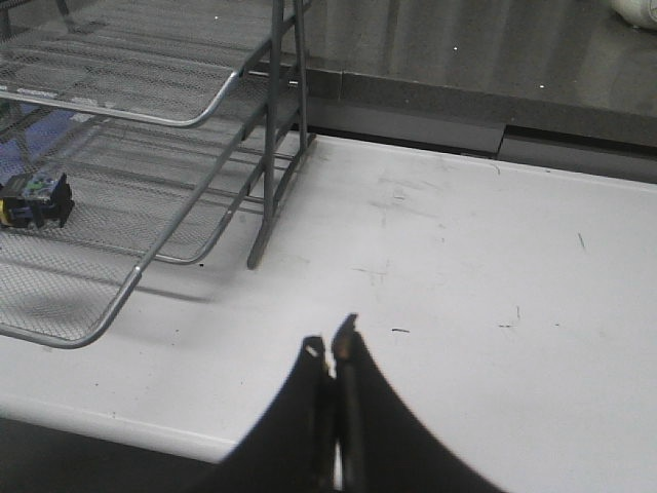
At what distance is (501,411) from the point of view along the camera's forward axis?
38.8cm

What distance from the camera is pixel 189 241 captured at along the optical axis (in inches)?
17.89

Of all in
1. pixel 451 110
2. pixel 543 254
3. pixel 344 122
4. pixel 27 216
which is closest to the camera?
pixel 27 216

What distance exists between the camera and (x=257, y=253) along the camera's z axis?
1.653ft

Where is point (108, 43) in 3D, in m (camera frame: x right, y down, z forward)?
(-0.215, -0.189, 0.504)

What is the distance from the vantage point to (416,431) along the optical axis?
0.245 feet

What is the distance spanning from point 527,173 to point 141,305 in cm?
51.7

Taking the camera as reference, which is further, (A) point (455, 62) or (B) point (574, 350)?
(A) point (455, 62)

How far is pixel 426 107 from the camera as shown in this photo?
0.669 m

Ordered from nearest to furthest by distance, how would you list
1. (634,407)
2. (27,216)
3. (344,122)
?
(27,216), (634,407), (344,122)

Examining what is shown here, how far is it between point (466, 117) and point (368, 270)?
0.293 meters

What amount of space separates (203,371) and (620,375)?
1.123ft

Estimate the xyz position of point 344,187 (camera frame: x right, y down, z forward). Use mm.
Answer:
(23, -59, 626)

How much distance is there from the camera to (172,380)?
1.271 feet

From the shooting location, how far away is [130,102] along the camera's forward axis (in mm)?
407

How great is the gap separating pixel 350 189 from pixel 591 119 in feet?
1.034

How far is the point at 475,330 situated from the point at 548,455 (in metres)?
0.118

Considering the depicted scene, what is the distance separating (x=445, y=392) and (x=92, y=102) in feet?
1.178

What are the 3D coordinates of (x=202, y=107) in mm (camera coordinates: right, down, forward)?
(-98, -101, 404)

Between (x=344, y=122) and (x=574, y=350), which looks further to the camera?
(x=344, y=122)

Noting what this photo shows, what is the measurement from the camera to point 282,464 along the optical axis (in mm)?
67

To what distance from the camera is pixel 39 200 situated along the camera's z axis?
1.211ft

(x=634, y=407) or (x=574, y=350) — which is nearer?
(x=634, y=407)
